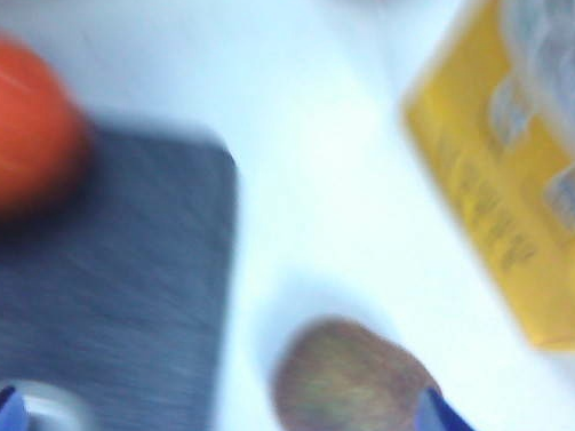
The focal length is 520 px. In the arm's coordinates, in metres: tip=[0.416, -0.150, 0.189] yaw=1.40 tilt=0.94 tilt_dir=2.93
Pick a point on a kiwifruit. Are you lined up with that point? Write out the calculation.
Kiwifruit: pixel (349, 386)
Spot straight below the gripper: (227, 414)
Error right in the picture ≈ 0.047 m
Error up in the picture ≈ 0.009 m
Picture right, in the arm's axes = (cos(yaw), sin(yaw)) = (cos(1.40), sin(1.40)) = (0.170, 0.985)
Picture up, in the arm's axes = (-sin(yaw), cos(yaw)) = (-0.985, 0.170)
Move = error right × picture right + error up × picture up = 0.047 × (0.170, 0.985) + 0.009 × (-0.985, 0.170) = (-0.001, 0.048) m
Target = tip + move = (0.416, -0.150) + (-0.001, 0.048) = (0.415, -0.102) m
Distance to move = √((-0.001)² + 0.048²) = 0.048 m
Lined up (within 0.02 m)? 0.048 ≥ 0.02, so no
